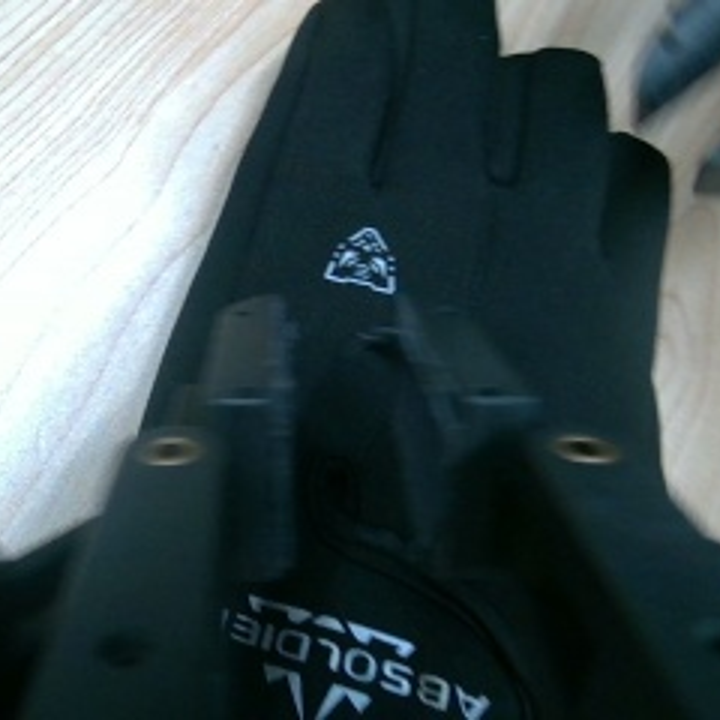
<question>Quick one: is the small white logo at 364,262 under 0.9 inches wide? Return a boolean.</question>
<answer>true</answer>
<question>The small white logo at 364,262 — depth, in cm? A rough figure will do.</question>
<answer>In this image, the depth of the small white logo at 364,262 is roughly 13 centimeters.</answer>
